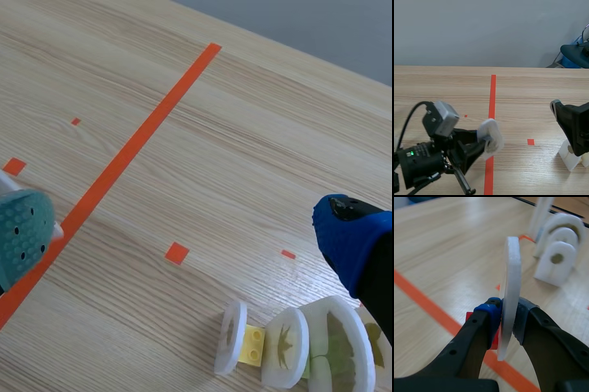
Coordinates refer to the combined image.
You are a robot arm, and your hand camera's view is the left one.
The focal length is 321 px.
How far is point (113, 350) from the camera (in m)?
0.290
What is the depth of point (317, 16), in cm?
113.4
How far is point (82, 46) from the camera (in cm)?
47.4
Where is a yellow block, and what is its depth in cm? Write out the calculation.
Location: (254, 344)
Edges: (249, 364), (257, 326)
Span in the image = sqrt((257 - 249)^2 + (364 - 326)^2) = 39 px
Actual span ≈ 3.4 cm
Depth = focal length * actual span / span in the image = 321 * 3.4 / 39 = 28.0 cm
